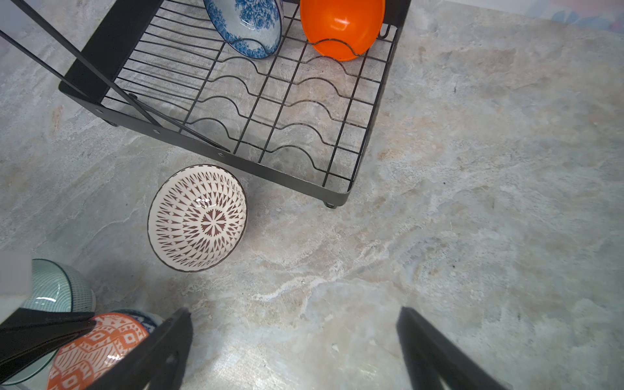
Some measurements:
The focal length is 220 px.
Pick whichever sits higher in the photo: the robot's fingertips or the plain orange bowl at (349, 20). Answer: the plain orange bowl at (349, 20)
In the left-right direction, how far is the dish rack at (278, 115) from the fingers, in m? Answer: left by 0.022 m
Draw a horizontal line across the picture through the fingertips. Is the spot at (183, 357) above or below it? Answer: below
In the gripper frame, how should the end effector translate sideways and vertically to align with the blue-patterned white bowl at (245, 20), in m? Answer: left by 0.073 m, then up by 0.162 m
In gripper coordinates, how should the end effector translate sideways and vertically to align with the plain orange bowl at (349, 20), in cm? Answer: right by 8.0 cm, then up by 15.4 cm
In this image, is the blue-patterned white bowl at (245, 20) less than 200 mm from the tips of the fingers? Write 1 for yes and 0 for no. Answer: 0
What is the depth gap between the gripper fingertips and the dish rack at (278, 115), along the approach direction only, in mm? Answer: 275 mm
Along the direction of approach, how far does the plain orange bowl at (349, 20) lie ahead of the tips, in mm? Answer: 311 mm
